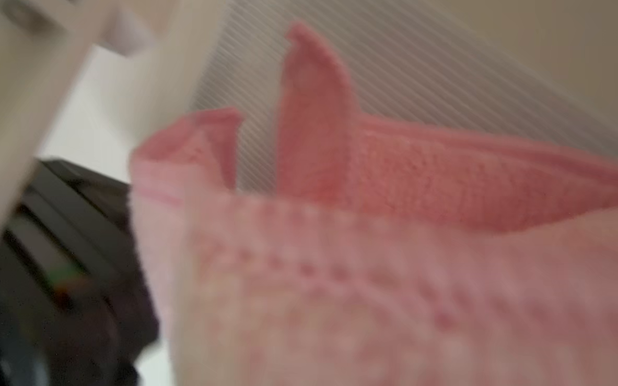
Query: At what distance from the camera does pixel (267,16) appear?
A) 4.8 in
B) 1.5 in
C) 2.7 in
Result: A
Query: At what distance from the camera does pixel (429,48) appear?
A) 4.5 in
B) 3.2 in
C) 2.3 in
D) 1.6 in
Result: A
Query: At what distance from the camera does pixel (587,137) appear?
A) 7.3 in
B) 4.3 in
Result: B
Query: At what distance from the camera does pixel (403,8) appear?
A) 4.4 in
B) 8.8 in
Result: A
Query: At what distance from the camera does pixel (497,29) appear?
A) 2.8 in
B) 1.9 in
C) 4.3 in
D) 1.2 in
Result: C
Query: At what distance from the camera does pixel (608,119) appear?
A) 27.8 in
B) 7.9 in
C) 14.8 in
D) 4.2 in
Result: D
